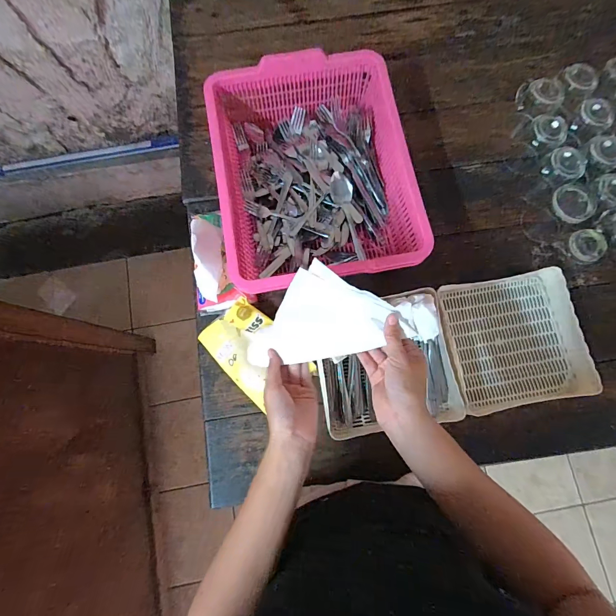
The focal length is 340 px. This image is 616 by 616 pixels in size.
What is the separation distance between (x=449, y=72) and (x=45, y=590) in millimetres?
1308

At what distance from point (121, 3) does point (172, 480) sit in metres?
1.365

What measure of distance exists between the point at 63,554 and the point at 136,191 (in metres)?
1.212

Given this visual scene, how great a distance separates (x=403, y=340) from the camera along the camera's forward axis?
14.69 inches

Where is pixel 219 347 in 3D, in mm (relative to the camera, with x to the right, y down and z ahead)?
(-148, 66, 575)

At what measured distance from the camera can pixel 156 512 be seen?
43.44 inches

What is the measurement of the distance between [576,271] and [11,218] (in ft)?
6.155

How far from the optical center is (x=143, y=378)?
3.947ft

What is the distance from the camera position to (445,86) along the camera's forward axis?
0.706m

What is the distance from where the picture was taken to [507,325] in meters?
0.592

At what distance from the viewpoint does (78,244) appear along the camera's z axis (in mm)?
1495

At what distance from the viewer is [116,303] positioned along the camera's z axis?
1.430m

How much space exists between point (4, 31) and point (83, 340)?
0.784m

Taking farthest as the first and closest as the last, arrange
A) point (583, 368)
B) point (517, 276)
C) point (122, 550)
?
point (122, 550)
point (517, 276)
point (583, 368)

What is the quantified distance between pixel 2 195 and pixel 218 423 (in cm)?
140.1

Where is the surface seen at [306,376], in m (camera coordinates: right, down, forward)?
(-0.002, 0.085, 0.422)

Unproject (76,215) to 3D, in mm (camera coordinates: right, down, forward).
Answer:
(-958, -384, 1415)

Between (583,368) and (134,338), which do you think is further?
(134,338)

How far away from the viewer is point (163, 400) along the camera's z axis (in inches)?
48.28

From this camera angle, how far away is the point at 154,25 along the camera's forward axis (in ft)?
2.918

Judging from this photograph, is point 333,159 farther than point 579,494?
No

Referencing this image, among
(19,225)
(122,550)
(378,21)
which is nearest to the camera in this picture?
(378,21)

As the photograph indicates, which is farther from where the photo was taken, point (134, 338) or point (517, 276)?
point (134, 338)
